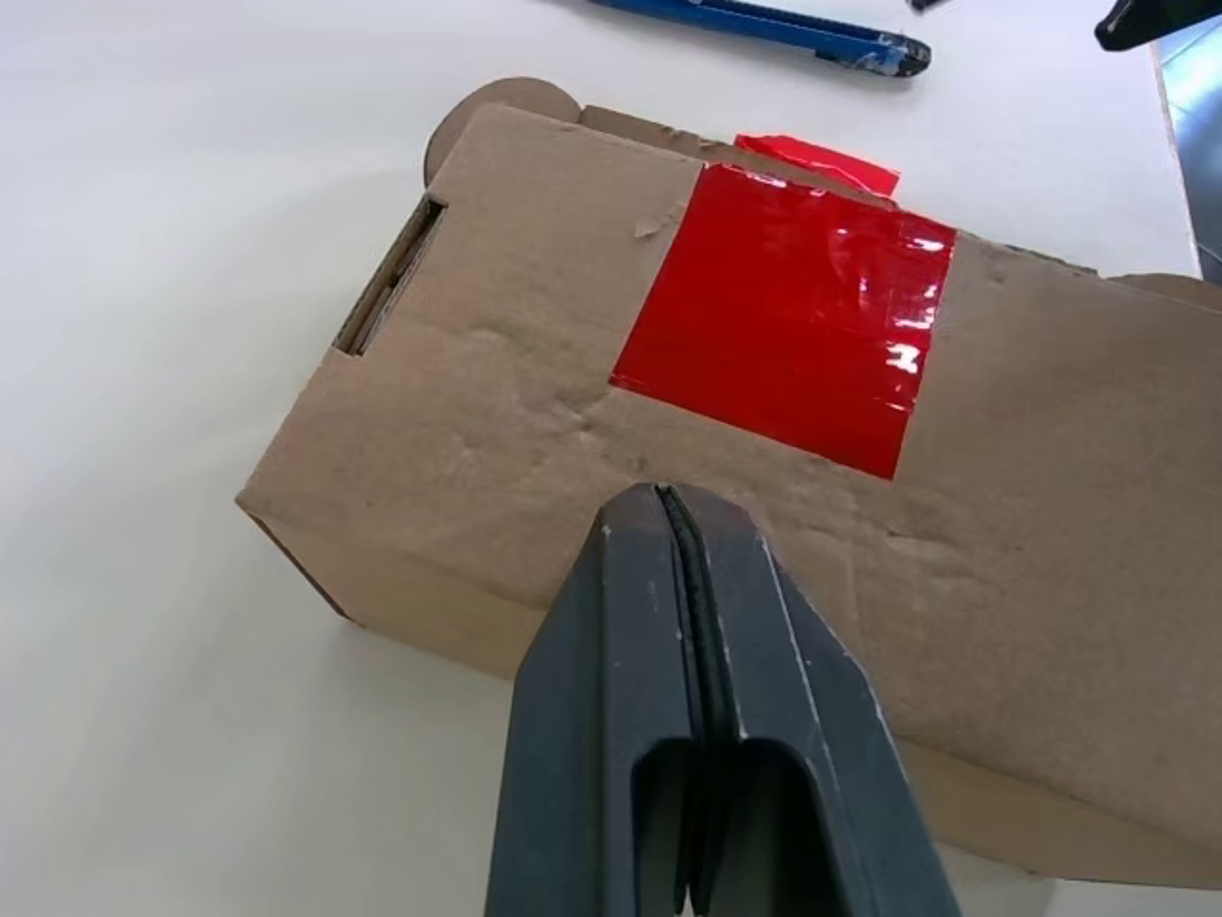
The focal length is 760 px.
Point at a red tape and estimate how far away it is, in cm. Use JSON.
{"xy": [783, 325], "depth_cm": 11.5}
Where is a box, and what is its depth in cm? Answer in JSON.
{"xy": [1020, 577], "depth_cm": 9.9}
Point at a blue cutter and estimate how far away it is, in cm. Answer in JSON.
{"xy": [863, 48], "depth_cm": 24.8}
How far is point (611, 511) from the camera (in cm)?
8.6
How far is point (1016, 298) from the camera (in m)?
0.119
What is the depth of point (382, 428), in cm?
10.4
